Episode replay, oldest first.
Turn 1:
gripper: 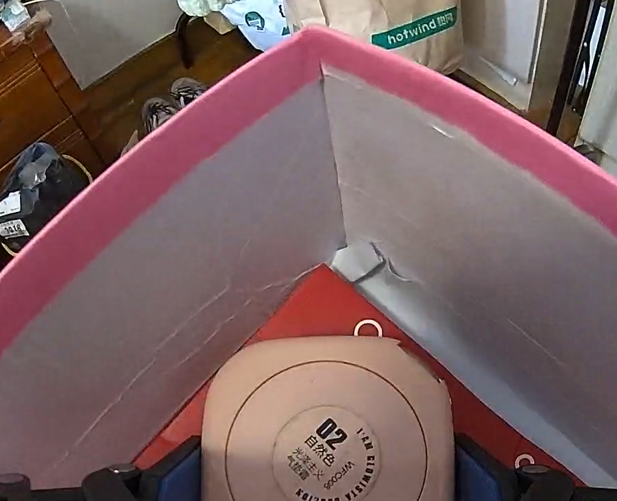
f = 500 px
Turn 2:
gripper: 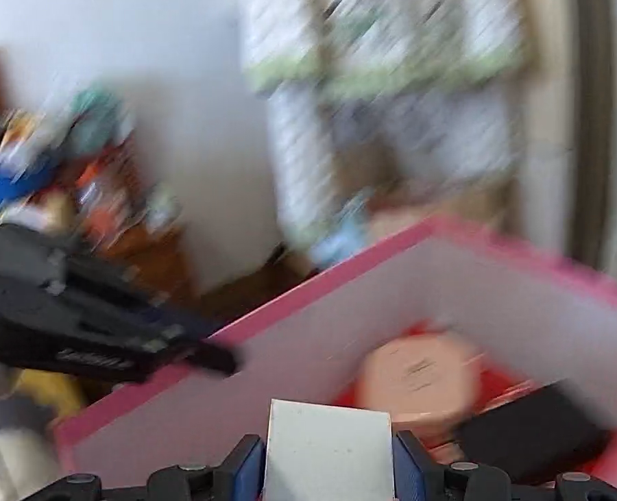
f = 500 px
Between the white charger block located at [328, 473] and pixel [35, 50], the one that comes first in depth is the white charger block located at [328, 473].
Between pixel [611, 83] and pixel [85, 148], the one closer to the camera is pixel [611, 83].
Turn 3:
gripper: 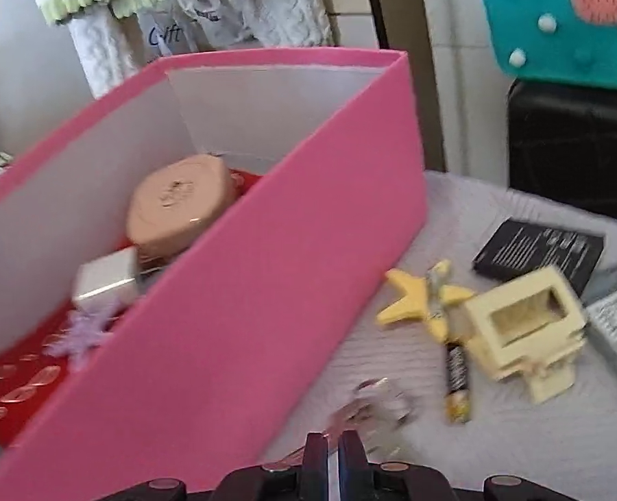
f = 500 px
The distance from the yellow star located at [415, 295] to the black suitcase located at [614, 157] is 61 cm.
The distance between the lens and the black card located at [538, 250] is 27 cm.
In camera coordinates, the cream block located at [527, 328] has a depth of 22 cm.
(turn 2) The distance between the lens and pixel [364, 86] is 93 cm.
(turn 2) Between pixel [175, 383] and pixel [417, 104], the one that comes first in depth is pixel [175, 383].
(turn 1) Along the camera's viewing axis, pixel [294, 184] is 15 cm out.
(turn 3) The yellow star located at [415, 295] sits 26 cm from the camera.
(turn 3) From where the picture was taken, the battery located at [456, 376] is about 22 cm away.
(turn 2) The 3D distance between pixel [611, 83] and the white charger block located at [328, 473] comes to 104 cm.
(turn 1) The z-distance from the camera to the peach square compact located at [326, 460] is 12 cm.
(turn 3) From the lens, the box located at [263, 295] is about 20 cm away.
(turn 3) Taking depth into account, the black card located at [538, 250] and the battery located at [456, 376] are 9 cm apart.
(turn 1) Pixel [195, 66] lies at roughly 140 cm from the camera.
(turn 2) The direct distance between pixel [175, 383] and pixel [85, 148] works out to 113 cm.
